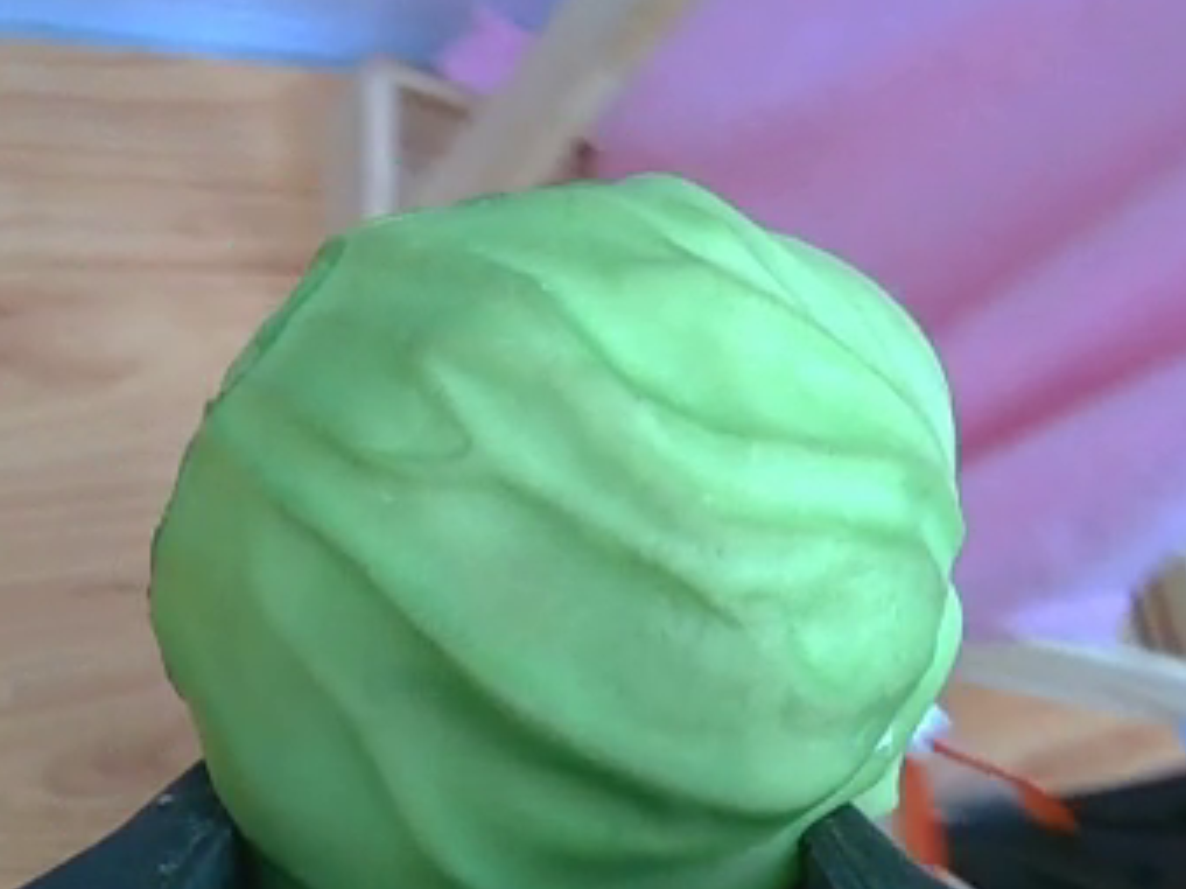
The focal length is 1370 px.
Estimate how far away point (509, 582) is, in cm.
10.2
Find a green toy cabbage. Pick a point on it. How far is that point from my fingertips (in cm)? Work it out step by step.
Where the fingertips would meet: at (528, 767), depth ≈ 14.9 cm
Green toy cabbage: at (561, 621), depth ≈ 10.2 cm
Forward = object depth − fingertip depth = 10.2 − 14.9 = -4.7 cm
Right of the fingertips ≈ 0.3 cm
Down from the fingertips ≈ -1.7 cm
Distance = √(forward² + right² + down²) = √((-4.7)² + 0.3² + (-1.7)²) = 5.0 cm
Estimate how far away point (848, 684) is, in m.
0.108
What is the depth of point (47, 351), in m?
0.543
